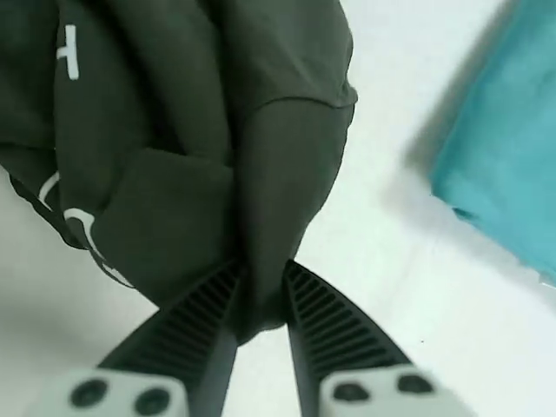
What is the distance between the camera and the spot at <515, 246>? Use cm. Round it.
19 cm
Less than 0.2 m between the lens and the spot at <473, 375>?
No
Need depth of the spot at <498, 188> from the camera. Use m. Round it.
0.18 m
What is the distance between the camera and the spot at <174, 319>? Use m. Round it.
0.10 m
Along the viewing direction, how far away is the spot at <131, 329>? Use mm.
221 mm
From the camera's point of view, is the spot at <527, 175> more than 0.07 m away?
Yes
